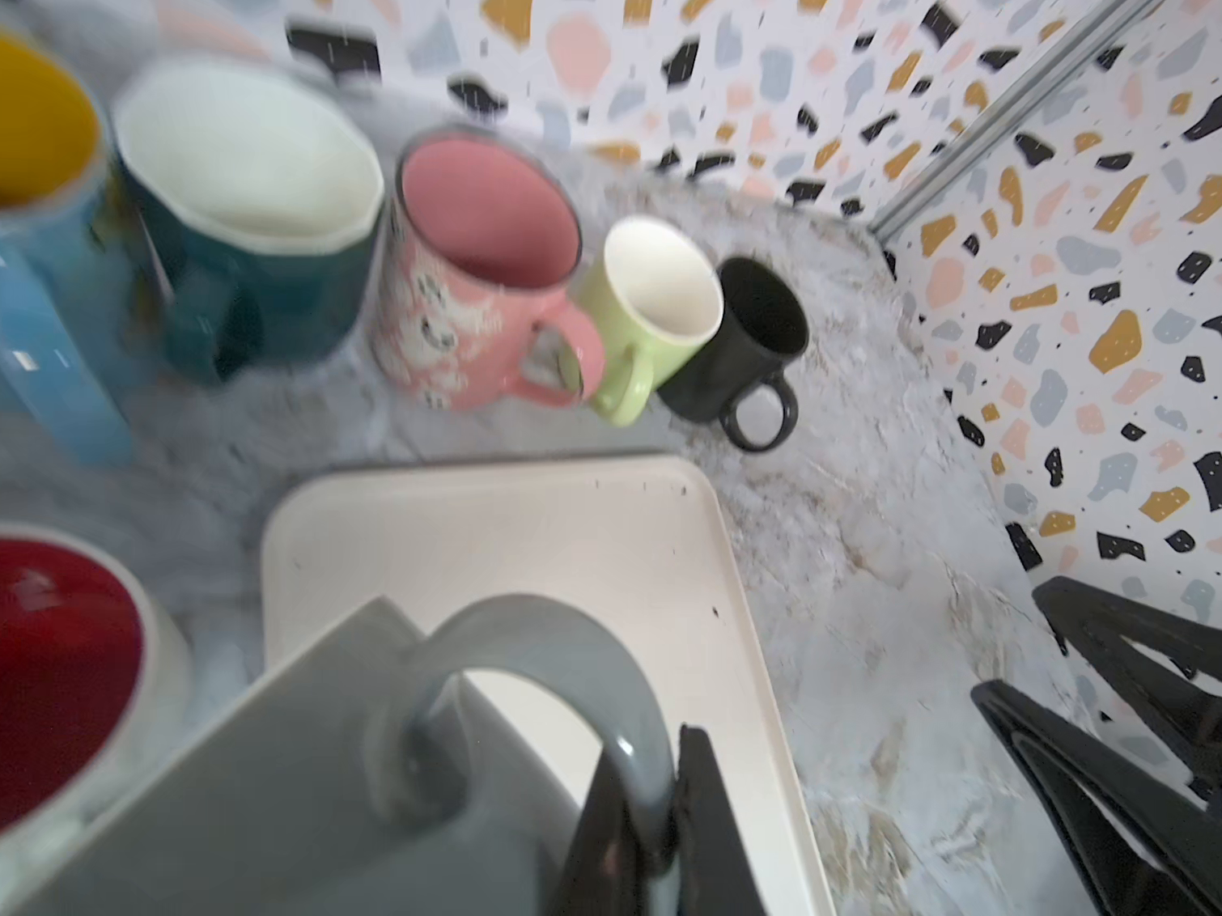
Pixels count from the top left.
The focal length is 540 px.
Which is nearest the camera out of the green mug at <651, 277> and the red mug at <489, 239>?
the red mug
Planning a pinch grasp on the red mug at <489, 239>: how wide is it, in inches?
3.5 inches
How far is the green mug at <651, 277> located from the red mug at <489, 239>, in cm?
10.4 centimeters
